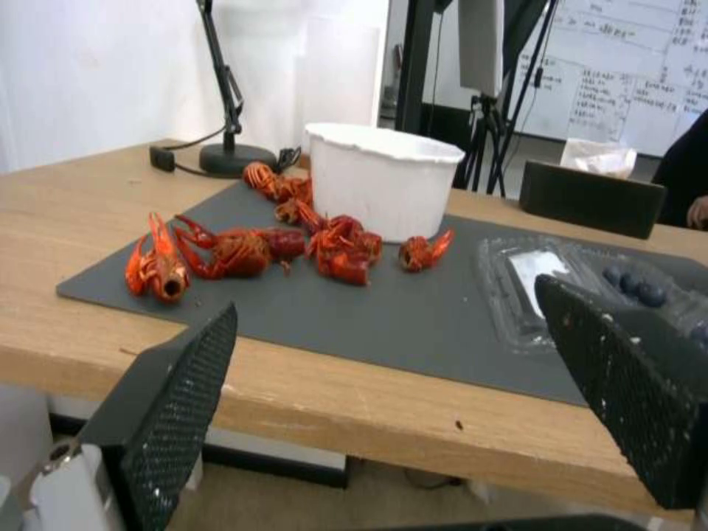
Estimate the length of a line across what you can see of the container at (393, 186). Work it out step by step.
True span ≈ 18.0 cm
Edge pixels: (311, 168), (447, 198)
Span in pixels = √((447 − 311)² + (198 − 168)²) = 139 px
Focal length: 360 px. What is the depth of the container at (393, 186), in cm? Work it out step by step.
Distance = focal length × true span / span in pixels = 360 × 18.0 / 139 = 46.6 cm
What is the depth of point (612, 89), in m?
2.308
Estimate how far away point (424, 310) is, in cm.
33.7
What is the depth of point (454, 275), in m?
0.412
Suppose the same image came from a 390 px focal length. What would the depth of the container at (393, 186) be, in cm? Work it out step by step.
Distance = focal length × true span / span in pixels = 390 × 18.0 / 139 = 50.5 cm
